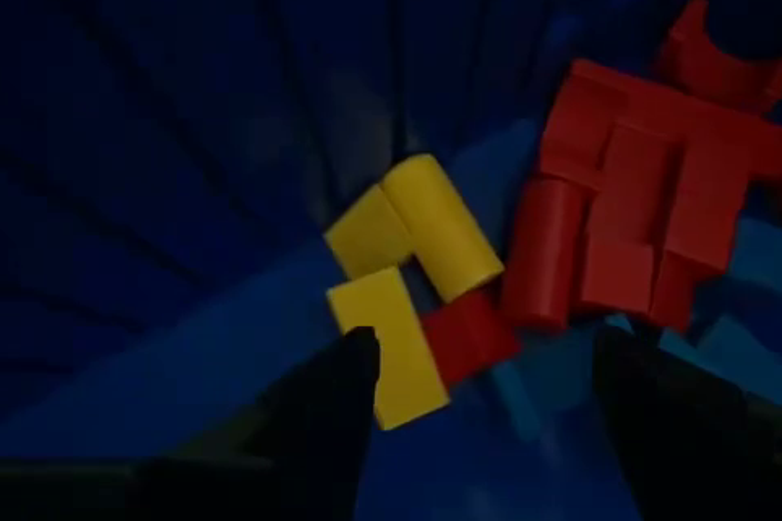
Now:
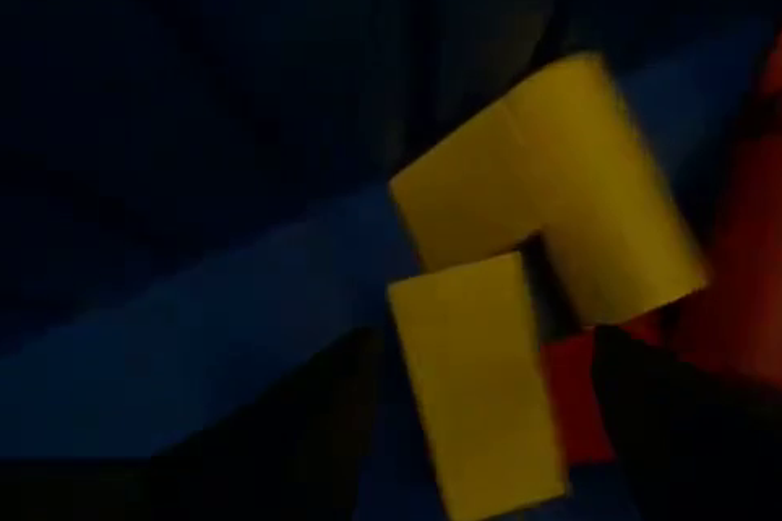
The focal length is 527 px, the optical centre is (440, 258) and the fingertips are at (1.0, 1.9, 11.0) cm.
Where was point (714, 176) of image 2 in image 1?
[516, 207]
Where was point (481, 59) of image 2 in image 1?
[359, 161]
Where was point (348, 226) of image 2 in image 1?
[301, 263]
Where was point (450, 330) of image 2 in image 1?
[365, 312]
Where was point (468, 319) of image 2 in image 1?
[374, 305]
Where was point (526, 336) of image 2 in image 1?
[410, 312]
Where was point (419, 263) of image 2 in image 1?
[346, 279]
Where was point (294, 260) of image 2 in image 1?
[272, 287]
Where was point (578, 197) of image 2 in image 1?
[427, 231]
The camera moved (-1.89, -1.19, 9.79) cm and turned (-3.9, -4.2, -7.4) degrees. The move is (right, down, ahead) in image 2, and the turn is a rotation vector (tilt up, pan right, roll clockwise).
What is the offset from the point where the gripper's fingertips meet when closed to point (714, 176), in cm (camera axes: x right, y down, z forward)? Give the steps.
In image 1: (516, 207)
Lens distortion: small
With the camera's turn undone = (516, 207) rotated by (3.9, 4.2, 7.4) degrees = (565, 183)
Disparity in x = 565 - 714 = -149 px
Pixels from centre = 565 - 440 = 125 px
Depth = (focal length * move right - pixels from centre * move ahead) / disparity = (527 * (-1.89) - 125 * 9.79) / (-149) = (-996.03 - 1223.75) / (-149) = -2219.78 / (-149) = 14.9 cm
Right of the camera = (x - centre x) * depth / focal length = (714 - 440) * 14.9 / 527 = 7.7 cm
Down from the camera = (y - centre y) * depth / focal length = (176 - 258) * 14.9 / 527 = -2.3 cm
From the fingertips = (right, down, depth) - fingertips = (7.7, -2.3, 14.9) - (1.0, 1.9, 11.0) = (6.7, -4.2, 3.9) cm
Would the fingertips close on that exact spot? no
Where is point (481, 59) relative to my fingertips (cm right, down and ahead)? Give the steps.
In image 1: (359, 161)
Lens distortion: small
With the camera's turn undone = (359, 161) rotated by (3.9, 4.2, 7.4) degrees = (413, 117)
Disparity in x = 413 - 481 = -68 px
Pixels from centre = 413 - 440 = -27 px
Depth = (focal length * move right - pixels from centre * move ahead) / disparity = (527 * (-1.89) - (-27) * 9.79) / (-68) = (-996.03 - (-264.33)) / (-68) = -731.7 / (-68) = 10.8 cm
Right of the camera = (x - centre x) * depth / focal length = (481 - 440) * 10.8 / 527 = 0.8 cm
Down from the camera = (y - centre y) * depth / focal length = (59 - 258) * 10.8 / 527 = -4.1 cm
From the fingertips = (right, down, depth) - fingertips = (0.8, -4.1, 10.8) - (1.0, 1.9, 11.0) = (-0.2, -6.0, -0.2) cm
Would the fingertips close on that exact spot? no
